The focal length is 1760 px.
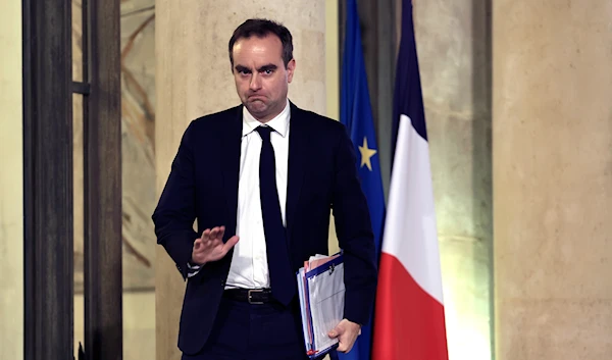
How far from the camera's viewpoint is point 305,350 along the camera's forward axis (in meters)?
5.55

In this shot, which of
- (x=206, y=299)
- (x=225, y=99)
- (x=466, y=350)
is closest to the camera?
(x=206, y=299)

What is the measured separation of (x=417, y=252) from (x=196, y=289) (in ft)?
11.4

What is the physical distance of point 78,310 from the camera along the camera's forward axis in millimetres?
9328

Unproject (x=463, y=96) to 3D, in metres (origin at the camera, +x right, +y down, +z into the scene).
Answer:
(1.01, -0.53, 11.21)

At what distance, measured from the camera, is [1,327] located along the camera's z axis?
7.65m

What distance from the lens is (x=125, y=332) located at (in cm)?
1227

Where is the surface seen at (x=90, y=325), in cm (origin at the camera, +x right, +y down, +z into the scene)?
(-116, 78, 941)

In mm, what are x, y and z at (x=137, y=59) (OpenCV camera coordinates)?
(-1197, -854, 12453)

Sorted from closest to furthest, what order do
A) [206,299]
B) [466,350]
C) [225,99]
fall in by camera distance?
[206,299], [225,99], [466,350]

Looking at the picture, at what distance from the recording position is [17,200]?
7.66 metres

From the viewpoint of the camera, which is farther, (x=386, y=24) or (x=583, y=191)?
(x=386, y=24)

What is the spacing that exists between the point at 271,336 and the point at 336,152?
0.77 m

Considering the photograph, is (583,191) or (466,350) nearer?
(583,191)

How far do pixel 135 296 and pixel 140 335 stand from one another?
1.25ft

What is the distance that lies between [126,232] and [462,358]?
2.72 meters

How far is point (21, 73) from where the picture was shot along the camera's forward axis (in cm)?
761

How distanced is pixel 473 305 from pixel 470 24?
1834 mm

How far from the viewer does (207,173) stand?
5777 millimetres

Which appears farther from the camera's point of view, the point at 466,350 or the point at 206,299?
the point at 466,350

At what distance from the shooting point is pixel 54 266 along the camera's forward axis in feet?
25.4

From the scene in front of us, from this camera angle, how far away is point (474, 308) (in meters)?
10.8

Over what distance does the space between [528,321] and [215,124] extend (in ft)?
11.7
